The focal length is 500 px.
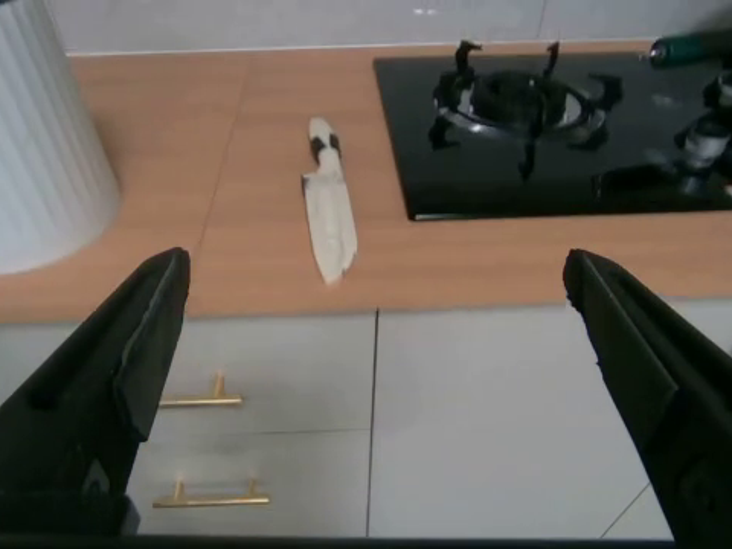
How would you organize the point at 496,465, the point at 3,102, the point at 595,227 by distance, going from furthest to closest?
1. the point at 496,465
2. the point at 595,227
3. the point at 3,102

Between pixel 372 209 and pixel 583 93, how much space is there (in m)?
0.367

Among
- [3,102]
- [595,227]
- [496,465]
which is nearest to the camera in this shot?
[3,102]

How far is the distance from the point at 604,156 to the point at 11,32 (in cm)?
55.8

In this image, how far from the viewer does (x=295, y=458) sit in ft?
2.111

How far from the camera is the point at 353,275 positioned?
0.417 m

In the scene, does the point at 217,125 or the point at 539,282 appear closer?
the point at 539,282

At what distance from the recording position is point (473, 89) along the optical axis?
646mm

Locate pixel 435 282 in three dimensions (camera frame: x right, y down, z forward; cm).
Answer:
(5.7, 0.7, 41.9)

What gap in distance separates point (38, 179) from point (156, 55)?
1.595ft

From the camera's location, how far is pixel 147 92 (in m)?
0.666

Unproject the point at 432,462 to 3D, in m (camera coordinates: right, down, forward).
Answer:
(0.090, 0.260, 0.692)

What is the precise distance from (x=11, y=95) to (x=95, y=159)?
9.2cm

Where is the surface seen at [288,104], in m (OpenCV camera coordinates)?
(-0.101, -0.221, 0.644)

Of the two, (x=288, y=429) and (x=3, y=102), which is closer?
(x=3, y=102)

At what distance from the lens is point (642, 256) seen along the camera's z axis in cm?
45.4

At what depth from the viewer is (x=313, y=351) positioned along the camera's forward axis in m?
0.476

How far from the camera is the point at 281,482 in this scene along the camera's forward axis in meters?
0.698

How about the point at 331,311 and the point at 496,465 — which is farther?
the point at 496,465

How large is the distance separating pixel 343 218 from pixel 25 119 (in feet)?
0.839

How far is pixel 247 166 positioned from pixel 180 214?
9.9 centimetres

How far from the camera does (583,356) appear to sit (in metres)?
0.506

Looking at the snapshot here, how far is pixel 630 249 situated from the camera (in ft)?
1.507
